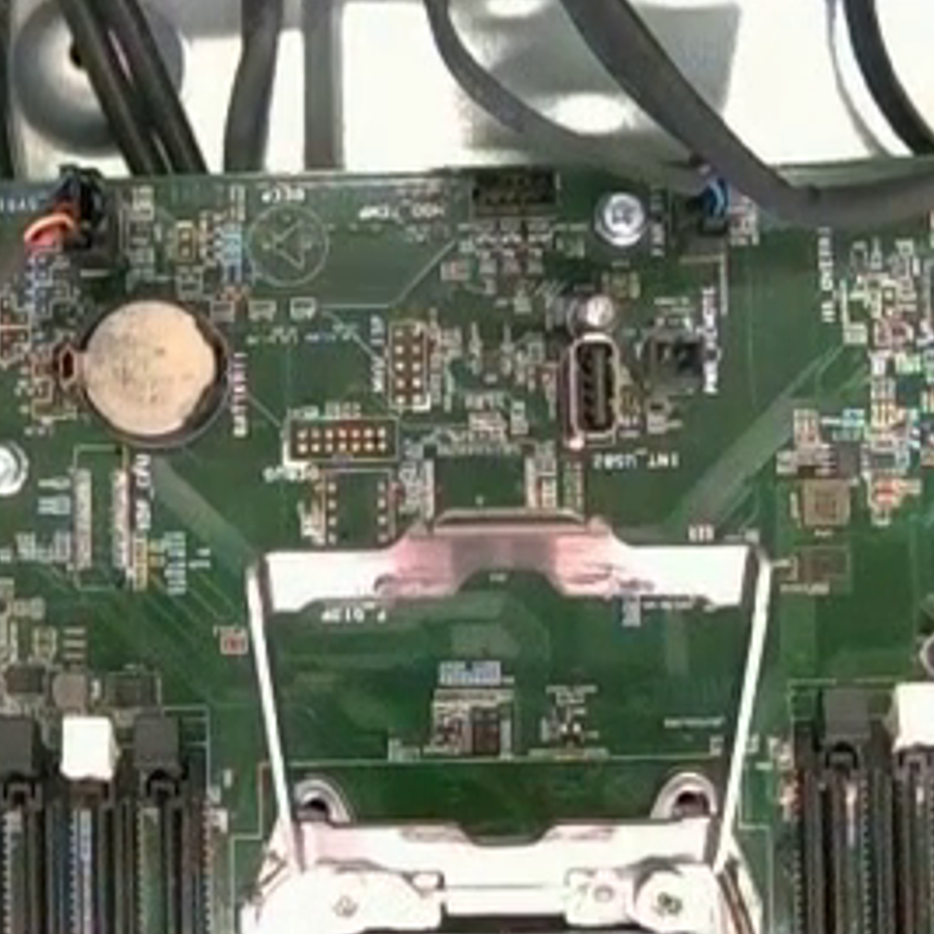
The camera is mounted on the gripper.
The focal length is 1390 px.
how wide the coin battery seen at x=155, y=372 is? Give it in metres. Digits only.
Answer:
0.023
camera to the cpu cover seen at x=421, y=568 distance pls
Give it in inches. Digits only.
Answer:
8.0
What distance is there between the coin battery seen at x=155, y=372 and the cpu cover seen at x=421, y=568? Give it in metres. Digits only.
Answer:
0.048
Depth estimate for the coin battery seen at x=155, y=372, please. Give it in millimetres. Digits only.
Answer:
204
